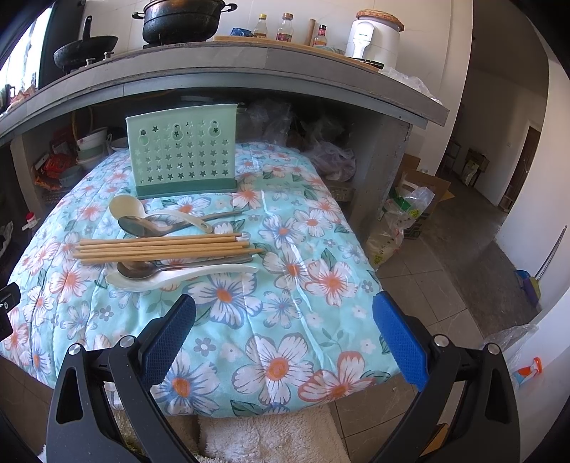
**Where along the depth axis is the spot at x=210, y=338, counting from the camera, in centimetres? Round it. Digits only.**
17

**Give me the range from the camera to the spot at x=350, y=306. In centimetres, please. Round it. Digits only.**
23

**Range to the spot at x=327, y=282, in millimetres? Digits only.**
250

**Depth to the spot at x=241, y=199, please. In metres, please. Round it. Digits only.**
0.33

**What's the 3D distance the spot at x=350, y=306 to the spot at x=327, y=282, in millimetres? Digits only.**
39

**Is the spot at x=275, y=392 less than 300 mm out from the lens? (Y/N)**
Y

